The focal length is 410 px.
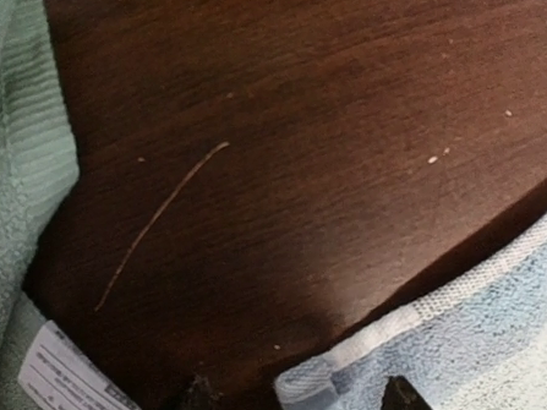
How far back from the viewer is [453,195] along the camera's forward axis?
0.112 meters

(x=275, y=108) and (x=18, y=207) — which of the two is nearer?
(x=18, y=207)

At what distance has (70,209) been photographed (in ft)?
0.313

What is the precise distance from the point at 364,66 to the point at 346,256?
2.03 inches

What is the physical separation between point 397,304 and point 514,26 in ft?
0.329

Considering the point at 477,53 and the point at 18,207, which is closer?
the point at 18,207

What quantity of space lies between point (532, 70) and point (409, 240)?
0.247ft

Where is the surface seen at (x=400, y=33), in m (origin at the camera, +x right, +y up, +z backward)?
(0.036, 0.049, -0.108)

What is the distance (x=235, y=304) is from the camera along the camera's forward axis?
10.3 centimetres

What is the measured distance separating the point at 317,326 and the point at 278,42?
7.6 cm

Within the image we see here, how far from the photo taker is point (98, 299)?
0.320 feet

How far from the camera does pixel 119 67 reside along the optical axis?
0.314 feet

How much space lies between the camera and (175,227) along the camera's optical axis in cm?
10.0

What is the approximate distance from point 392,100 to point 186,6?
0.061 meters

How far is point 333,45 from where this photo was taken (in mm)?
105

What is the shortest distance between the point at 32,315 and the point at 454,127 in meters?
0.127

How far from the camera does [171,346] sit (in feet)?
0.332

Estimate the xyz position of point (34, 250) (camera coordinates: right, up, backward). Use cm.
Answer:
(-5.7, -1.1, -8.7)

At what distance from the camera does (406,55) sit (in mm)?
108

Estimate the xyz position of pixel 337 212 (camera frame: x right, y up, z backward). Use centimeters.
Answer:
(1.7, -0.2, -10.7)
